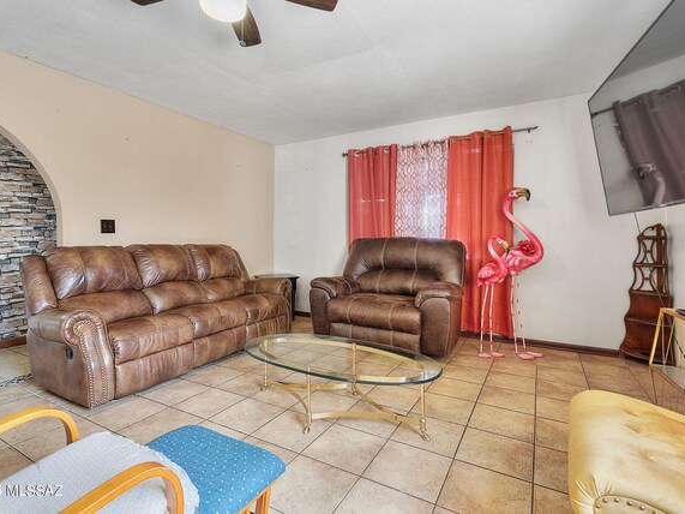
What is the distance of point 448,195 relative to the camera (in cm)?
356

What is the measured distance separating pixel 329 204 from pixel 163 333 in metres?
2.63

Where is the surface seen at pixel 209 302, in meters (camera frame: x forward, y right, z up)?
(3.08, -1.23, -0.42)

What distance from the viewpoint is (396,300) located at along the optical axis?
3032 mm

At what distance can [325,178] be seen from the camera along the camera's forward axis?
4386 mm

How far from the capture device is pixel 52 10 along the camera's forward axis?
76.4 inches

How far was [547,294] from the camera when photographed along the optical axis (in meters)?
3.24

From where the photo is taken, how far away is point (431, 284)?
3.19 metres

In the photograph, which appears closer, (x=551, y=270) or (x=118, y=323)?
(x=118, y=323)

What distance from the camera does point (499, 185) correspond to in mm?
3310

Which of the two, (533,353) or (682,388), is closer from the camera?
(682,388)

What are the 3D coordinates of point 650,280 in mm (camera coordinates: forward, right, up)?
(2728, 2522, -191)

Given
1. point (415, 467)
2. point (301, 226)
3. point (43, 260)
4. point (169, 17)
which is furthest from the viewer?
point (301, 226)

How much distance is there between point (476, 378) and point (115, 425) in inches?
92.6

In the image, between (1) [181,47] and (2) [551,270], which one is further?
(2) [551,270]

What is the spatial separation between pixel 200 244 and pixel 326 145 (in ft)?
6.63

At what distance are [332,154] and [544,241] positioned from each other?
2.64m

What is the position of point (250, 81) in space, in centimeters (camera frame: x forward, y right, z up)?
(282, -78, 149)

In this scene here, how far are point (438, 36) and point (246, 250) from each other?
126 inches

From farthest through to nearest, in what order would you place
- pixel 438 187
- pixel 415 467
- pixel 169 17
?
1. pixel 438 187
2. pixel 169 17
3. pixel 415 467

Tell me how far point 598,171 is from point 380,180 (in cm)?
207

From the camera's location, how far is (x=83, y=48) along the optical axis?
2327 mm

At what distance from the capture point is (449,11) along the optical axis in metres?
1.95
